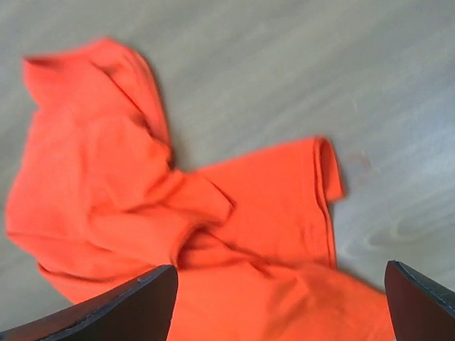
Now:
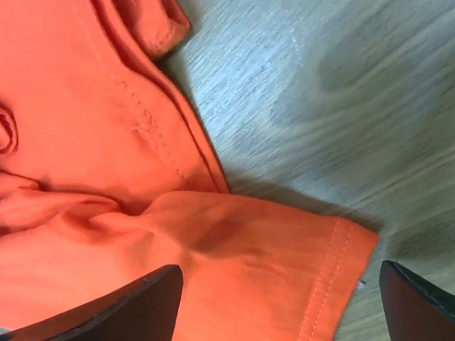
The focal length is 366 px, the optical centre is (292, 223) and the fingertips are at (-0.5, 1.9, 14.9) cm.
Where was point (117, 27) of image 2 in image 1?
[319, 186]
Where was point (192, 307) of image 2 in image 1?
out of view
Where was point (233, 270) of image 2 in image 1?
[323, 318]
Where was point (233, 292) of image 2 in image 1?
[319, 332]
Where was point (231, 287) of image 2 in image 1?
[319, 328]
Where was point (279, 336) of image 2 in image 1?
out of view
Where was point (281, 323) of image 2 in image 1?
out of view
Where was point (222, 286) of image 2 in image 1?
[314, 326]
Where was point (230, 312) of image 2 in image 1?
out of view
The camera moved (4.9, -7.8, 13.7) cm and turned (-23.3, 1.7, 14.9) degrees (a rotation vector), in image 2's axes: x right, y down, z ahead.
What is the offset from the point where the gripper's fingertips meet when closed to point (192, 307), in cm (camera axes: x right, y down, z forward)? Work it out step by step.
Same point in image 1: out of view, so can't triangulate
Depth by eye ≈ 19.1 cm
Right of the camera = (x - centre x) · depth / focal length = (192 - 292) · 19.1 / 366 = -5.2 cm
Down from the camera = (y - centre y) · depth / focal length = (307 - 223) · 19.1 / 366 = 4.4 cm
From the fingertips = (right, down, depth) - fingertips = (-5.2, 4.4, 19.1) - (-0.5, 1.9, 14.9) = (-4.7, 2.5, 4.2) cm
Is that point where the fingertips would close? no
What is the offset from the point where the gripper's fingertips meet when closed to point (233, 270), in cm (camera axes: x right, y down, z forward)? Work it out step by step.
Same point in image 1: (323, 318)
Lens distortion: small
With the camera's turn undone = (323, 318) rotated by (23.3, -1.7, -14.9) degrees = (315, 159)
Parallax in y = 159 - 270 = -111 px
Pixels from centre = 159 - 223 = -64 px
Depth = (focal length · move down - pixels from centre · move ahead) / parallax = (366 · (-7.8) - (-64) · 13.7) / (-111) = (-2854.8 - (-876.8)) / (-111) = -1978 / (-111) = 17.8 cm
Right of the camera = (x - centre x) · depth / focal length = (233 - 292) · 17.8 / 366 = -2.9 cm
Down from the camera = (y - centre y) · depth / focal length = (270 - 223) · 17.8 / 366 = 2.3 cm
From the fingertips = (right, down, depth) - fingertips = (-2.9, 2.3, 17.8) - (-0.5, 1.9, 14.9) = (-2.4, 0.4, 2.9) cm
Is that point where the fingertips would close? no
